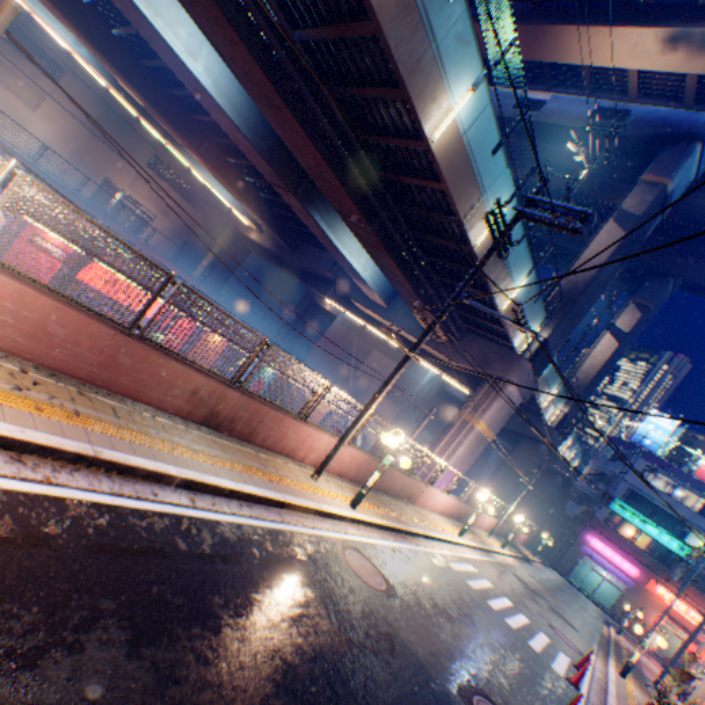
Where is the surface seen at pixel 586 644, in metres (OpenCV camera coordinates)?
(10.21, 12.82, 19.59)

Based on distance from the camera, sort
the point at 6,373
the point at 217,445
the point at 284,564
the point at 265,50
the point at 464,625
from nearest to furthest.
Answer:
the point at 6,373
the point at 284,564
the point at 217,445
the point at 464,625
the point at 265,50

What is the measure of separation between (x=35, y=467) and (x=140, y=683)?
2.61 m

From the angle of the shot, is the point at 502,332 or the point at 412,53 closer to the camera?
the point at 412,53

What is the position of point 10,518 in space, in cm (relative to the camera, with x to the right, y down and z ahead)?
(-316, 153, 384)

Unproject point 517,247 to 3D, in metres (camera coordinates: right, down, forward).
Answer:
(6.89, -4.42, 18.65)

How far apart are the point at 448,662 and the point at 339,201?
14843 millimetres

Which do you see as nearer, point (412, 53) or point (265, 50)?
point (412, 53)

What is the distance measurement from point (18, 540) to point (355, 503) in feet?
28.4

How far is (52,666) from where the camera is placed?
3.02 meters

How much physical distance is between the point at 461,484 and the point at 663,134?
50.4m

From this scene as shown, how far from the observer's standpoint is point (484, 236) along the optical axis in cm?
1669

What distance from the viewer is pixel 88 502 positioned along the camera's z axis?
479 cm

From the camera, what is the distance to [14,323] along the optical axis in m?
5.70

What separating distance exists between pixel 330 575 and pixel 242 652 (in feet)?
10.7

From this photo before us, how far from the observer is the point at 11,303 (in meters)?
5.58

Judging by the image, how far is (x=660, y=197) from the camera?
82.7 ft

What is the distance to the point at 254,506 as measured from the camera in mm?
7780

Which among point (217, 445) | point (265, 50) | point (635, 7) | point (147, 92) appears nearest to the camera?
point (217, 445)

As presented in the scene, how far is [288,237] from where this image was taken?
35085 millimetres

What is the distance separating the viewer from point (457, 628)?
32.0 feet

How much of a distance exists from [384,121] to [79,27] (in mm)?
18679

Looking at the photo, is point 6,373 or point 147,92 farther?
point 147,92
